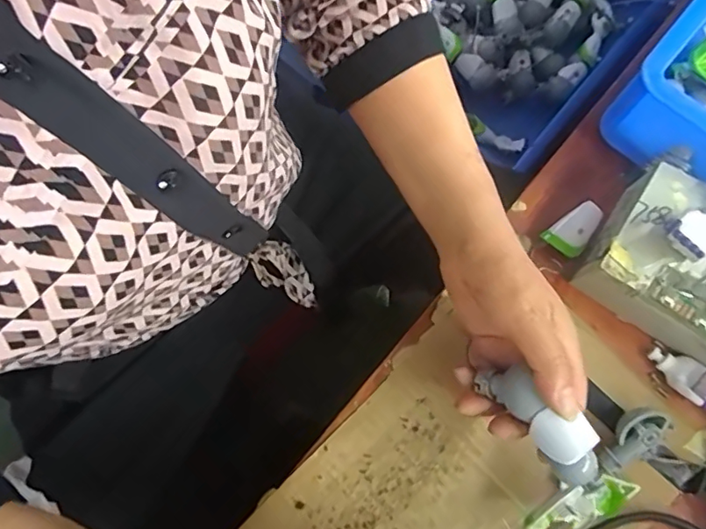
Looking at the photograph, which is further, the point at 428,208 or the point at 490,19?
the point at 490,19

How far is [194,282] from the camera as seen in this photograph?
0.32 metres

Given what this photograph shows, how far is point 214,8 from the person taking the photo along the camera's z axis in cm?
20.7

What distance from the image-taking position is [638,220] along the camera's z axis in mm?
359

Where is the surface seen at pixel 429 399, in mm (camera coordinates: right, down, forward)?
(54, 96, 371)

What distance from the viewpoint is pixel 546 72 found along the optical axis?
748mm

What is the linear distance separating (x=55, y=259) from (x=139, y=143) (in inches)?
2.19

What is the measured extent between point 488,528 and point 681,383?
0.549ft

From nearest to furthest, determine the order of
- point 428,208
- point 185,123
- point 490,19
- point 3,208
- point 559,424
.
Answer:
point 3,208
point 185,123
point 559,424
point 428,208
point 490,19

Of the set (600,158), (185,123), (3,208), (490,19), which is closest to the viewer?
(3,208)

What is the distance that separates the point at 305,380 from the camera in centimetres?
89.4

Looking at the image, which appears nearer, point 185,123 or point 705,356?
point 185,123

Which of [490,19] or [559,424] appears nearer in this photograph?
[559,424]

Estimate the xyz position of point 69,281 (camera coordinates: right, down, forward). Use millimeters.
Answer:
(-109, 7, 201)

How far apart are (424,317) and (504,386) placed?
89mm

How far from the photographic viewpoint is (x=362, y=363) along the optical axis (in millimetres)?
966

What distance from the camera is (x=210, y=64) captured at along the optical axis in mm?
212

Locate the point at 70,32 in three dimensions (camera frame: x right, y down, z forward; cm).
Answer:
(-9.7, -8.0, 18.2)

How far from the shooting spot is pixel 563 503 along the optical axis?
322mm

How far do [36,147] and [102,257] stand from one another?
1.82 inches

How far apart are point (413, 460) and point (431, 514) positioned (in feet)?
0.12

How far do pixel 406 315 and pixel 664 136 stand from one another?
0.73 metres

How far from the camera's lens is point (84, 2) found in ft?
0.60
